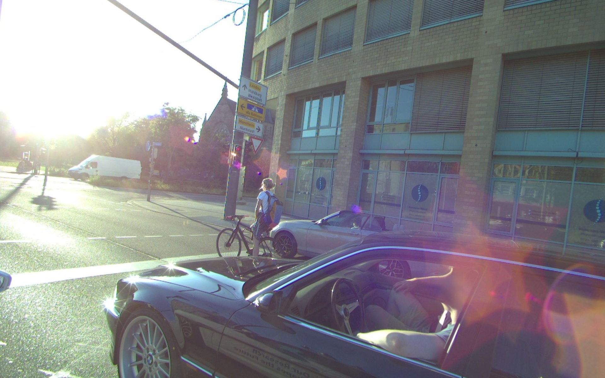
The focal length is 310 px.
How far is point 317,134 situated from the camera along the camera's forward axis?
17.0 metres

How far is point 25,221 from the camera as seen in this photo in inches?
303

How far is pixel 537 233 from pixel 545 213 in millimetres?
709

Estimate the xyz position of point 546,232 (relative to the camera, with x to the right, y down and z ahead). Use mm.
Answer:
(8056, 1124, 10303)

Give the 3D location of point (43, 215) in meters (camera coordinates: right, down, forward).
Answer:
(-7.45, 0.51, 8.89)

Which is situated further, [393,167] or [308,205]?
[308,205]

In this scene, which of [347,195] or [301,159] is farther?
[301,159]

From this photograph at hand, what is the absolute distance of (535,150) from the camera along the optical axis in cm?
1053

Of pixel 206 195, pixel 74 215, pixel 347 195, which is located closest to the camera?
pixel 74 215

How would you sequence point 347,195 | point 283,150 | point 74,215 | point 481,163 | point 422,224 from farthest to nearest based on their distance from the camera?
point 283,150, point 347,195, point 422,224, point 481,163, point 74,215

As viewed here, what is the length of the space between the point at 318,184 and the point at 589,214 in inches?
426

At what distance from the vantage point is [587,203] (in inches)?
384

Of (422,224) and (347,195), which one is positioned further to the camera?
(347,195)

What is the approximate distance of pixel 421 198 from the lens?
12.8 m

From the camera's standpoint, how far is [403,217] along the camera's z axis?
43.5ft

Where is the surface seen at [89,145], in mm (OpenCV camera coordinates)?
(-55172, -12907, 79973)

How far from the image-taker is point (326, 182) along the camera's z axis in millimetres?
16355

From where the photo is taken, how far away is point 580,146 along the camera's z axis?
32.4ft

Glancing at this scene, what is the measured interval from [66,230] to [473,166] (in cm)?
1230

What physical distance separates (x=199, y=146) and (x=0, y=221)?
5642 centimetres

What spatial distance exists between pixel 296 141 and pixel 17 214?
42.5 ft

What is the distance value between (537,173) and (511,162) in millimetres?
2767

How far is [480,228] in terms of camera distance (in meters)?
10.8
